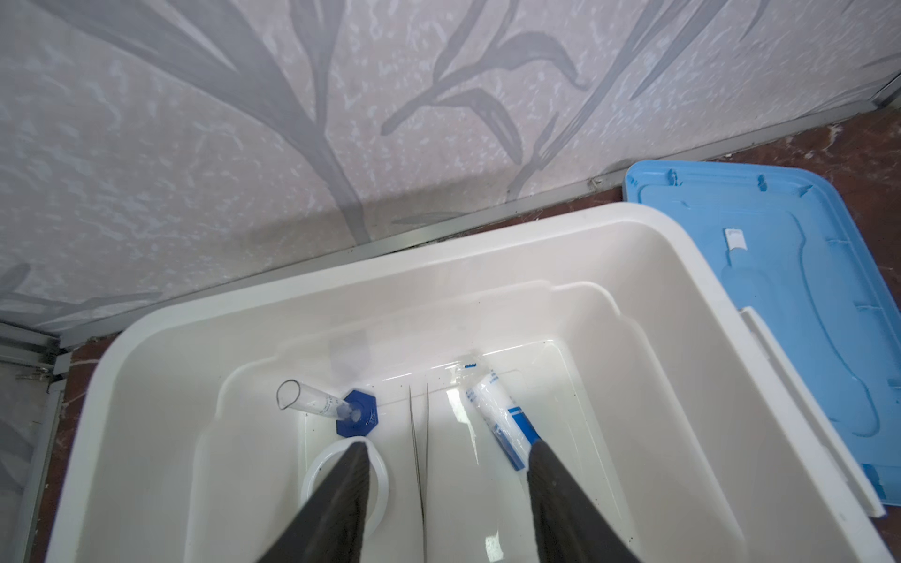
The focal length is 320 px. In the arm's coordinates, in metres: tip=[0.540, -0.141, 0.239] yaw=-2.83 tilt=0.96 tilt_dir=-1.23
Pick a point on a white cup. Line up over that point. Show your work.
White cup: pixel (381, 479)
Spot straight below the gripper: (454, 464)
Offset right in the picture ≈ -0.058 m
Offset up in the picture ≈ -0.010 m
Picture right, in the arm's axes = (cos(yaw), sin(yaw)) = (cos(-2.83), sin(-2.83)) = (-0.952, -0.307)
Picture up, in the arm's axes = (-sin(yaw), cos(yaw)) = (0.307, -0.952)
Move = offset right * picture right + offset up * picture up = -0.058 * (-0.952, -0.307) + (-0.010) * (0.307, -0.952) = (0.052, 0.027) m
Target = tip + move = (0.540, -0.141) + (0.052, 0.027) = (0.592, -0.114) m
Length of the move = sqrt(0.052^2 + 0.027^2) = 0.059 m
Lined up before the move (within 0.02 m)? 0.059 >= 0.02, so no
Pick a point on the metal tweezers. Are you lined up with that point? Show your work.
Metal tweezers: pixel (423, 509)
Spot straight below the gripper: (454, 464)
Offset right in the picture ≈ -0.027 m
Offset up in the picture ≈ -0.032 m
Picture right, in the arm's axes = (cos(yaw), sin(yaw)) = (cos(-2.83), sin(-2.83)) = (-0.952, -0.307)
Picture up, in the arm's axes = (-sin(yaw), cos(yaw)) = (0.307, -0.952)
Move = offset right * picture right + offset up * picture up = -0.027 * (-0.952, -0.307) + (-0.032) * (0.307, -0.952) = (0.016, 0.039) m
Target = tip + move = (0.540, -0.141) + (0.016, 0.039) = (0.556, -0.102) m
Length of the move = sqrt(0.016^2 + 0.039^2) = 0.042 m
Lined up (within 0.02 m)? 0.042 >= 0.02, so no
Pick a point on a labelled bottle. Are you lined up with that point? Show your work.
Labelled bottle: pixel (492, 414)
Spot straight below the gripper: (454, 464)
Offset right in the picture ≈ 0.034 m
Offset up in the picture ≈ 0.035 m
Picture right, in the arm's axes = (cos(yaw), sin(yaw)) = (cos(-2.83), sin(-2.83)) = (-0.952, -0.307)
Picture up, in the arm's axes = (-sin(yaw), cos(yaw)) = (0.307, -0.952)
Move = offset right * picture right + offset up * picture up = 0.034 * (-0.952, -0.307) + 0.035 * (0.307, -0.952) = (-0.022, -0.044) m
Target = tip + move = (0.540, -0.141) + (-0.022, -0.044) = (0.518, -0.185) m
Length of the move = sqrt((-0.022)^2 + (-0.044)^2) = 0.049 m
Lined up (within 0.02 m)? 0.049 >= 0.02, so no
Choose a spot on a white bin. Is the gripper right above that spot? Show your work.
White bin: pixel (634, 272)
Spot straight below the gripper: (454, 464)
Offset right in the picture ≈ 0.122 m
Offset up in the picture ≈ 0.102 m
Picture right, in the arm's axes = (cos(yaw), sin(yaw)) = (cos(-2.83), sin(-2.83)) = (-0.952, -0.307)
Picture up, in the arm's axes = (-sin(yaw), cos(yaw)) = (0.307, -0.952)
Move = offset right * picture right + offset up * picture up = 0.122 * (-0.952, -0.307) + 0.102 * (0.307, -0.952) = (-0.085, -0.135) m
Target = tip + move = (0.540, -0.141) + (-0.085, -0.135) = (0.455, -0.276) m
Length of the move = sqrt((-0.085)^2 + (-0.135)^2) = 0.160 m
Lined up (within 0.02 m)? 0.160 >= 0.02, so no
